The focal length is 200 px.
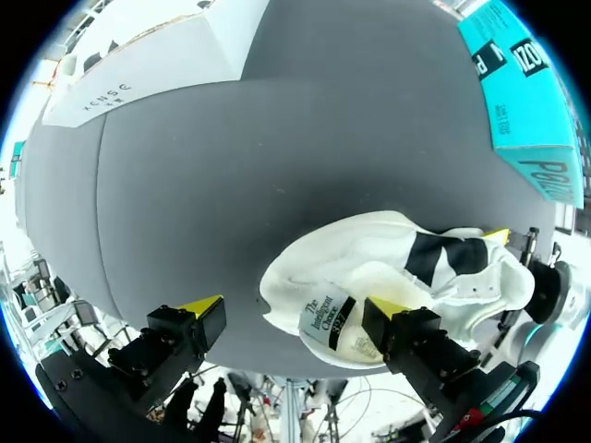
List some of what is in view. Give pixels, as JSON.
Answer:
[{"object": "teal shoebox", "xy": [517, 92]}, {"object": "tongue", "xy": [326, 317]}]

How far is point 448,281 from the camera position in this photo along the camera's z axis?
104mm

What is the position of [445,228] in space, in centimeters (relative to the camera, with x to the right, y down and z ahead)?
(17.3, 0.3, 17.7)

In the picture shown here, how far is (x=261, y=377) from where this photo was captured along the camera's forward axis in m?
0.818

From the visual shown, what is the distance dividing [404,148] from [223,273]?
0.225 metres

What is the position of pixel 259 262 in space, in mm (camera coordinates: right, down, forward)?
(-36, 35, 186)

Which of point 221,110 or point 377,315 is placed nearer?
point 377,315

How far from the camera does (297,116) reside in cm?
15.7

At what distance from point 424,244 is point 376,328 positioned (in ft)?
0.276

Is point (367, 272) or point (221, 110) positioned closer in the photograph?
point (367, 272)

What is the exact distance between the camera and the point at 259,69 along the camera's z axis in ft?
0.479

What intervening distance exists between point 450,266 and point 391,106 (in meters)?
0.158

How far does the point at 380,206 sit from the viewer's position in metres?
0.173

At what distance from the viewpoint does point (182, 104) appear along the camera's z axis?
15.2 centimetres

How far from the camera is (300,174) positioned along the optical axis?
0.168 metres

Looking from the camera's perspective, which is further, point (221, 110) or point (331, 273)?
point (221, 110)

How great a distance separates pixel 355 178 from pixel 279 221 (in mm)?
79

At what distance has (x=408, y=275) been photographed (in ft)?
0.393
